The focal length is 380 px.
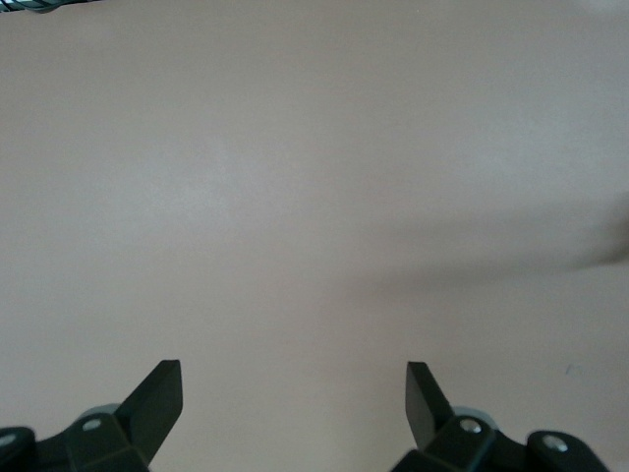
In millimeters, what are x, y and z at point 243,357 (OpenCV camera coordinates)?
(-128, 202, 655)

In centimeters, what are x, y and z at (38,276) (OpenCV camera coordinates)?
(-47.8, 6.3, 64.7)

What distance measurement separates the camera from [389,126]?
610 mm

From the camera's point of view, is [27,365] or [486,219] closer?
[486,219]

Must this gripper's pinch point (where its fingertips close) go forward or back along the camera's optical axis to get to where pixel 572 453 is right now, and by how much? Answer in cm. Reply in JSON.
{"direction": "back", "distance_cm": 7.3}

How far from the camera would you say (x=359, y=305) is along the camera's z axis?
64.0 centimetres

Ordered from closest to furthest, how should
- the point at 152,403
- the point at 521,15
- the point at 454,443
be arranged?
the point at 454,443 → the point at 152,403 → the point at 521,15

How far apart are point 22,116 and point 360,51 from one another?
561 millimetres

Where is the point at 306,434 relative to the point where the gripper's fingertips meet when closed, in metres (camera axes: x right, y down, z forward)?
(-0.010, 0.279, 0.502)

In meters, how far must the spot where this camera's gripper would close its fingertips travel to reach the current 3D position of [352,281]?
0.478

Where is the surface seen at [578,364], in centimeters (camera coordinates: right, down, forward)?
(44.3, 21.1, 64.1)

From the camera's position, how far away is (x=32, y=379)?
0.666m

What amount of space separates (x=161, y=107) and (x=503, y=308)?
0.654 metres

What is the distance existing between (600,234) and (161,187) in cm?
72.6

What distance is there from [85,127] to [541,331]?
83.2 cm

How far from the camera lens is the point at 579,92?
0.599m

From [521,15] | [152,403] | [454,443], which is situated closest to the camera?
[454,443]

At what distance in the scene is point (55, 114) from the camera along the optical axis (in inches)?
24.36

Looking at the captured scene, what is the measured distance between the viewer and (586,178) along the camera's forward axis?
24.10 inches

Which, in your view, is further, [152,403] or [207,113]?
[207,113]

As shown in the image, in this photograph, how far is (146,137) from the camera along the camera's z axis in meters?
0.620

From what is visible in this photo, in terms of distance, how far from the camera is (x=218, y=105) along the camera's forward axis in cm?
61.2

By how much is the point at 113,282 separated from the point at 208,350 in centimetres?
19.9

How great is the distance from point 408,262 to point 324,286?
0.474ft

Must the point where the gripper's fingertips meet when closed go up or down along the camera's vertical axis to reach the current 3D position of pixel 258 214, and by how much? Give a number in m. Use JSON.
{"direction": "up", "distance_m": 0.104}

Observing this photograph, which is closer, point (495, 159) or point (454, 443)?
point (454, 443)

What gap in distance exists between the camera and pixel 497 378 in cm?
64.7
